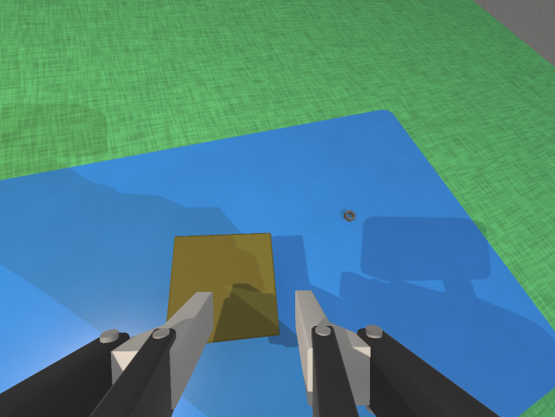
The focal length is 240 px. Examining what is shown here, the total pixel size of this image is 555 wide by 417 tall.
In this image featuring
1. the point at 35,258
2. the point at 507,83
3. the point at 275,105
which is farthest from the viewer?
the point at 507,83

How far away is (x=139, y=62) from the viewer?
29.0 cm

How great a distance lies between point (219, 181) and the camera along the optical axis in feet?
0.764

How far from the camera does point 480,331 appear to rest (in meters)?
0.206

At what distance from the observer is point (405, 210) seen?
0.250 m

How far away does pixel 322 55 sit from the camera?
351 mm

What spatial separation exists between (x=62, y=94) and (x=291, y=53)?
11.06 inches

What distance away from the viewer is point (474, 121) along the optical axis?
33.6cm

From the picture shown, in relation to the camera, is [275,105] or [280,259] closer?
[280,259]

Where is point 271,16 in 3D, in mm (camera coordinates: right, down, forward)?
(-9, -301, 378)

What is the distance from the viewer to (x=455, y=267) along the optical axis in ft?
0.753

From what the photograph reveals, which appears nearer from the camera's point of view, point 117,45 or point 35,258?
point 35,258

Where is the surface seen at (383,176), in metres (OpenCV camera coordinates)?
(0.117, -0.035, 0.266)

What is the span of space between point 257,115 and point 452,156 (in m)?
0.246

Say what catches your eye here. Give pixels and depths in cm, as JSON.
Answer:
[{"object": "cube", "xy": [230, 282], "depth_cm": 13.8}, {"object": "nut", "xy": [350, 213], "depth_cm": 23.6}]

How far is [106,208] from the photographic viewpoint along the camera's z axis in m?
0.206

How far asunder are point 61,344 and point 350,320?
0.206 meters

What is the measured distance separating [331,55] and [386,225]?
0.270 m
